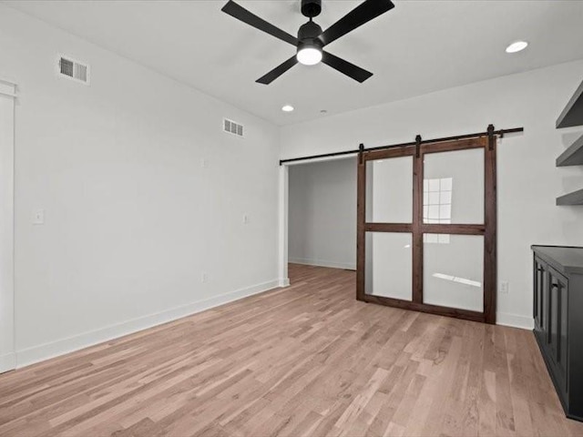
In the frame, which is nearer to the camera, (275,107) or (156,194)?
(156,194)

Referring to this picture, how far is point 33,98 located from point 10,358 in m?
2.16

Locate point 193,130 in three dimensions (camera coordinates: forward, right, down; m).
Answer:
(3.89, -1.29, -1.16)

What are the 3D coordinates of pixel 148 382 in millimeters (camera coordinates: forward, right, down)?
(2225, -1080, 1238)

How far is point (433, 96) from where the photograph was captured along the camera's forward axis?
12.9 feet

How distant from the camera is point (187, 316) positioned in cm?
375

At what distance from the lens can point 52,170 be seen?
2.64 metres

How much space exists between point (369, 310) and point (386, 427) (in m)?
2.31

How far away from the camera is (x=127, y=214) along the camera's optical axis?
3.19 meters

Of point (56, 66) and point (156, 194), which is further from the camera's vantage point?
point (156, 194)

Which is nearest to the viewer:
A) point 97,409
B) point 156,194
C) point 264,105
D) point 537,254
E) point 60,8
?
point 97,409

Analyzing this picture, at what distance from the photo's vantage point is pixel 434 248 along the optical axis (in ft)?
12.9

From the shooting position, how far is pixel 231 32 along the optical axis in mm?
2689

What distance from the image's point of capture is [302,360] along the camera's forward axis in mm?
2590

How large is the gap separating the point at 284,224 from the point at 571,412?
4.18 meters

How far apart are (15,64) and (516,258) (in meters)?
5.27

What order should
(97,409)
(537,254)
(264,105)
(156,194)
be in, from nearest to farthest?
1. (97,409)
2. (537,254)
3. (156,194)
4. (264,105)

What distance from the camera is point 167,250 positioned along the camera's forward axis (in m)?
3.58

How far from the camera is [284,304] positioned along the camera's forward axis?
4258 mm

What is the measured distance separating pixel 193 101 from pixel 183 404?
3414 mm

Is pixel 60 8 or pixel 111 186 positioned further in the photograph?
pixel 111 186

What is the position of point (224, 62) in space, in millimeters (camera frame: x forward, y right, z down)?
(3217, -729, -1701)

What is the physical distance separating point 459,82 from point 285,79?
2146 mm
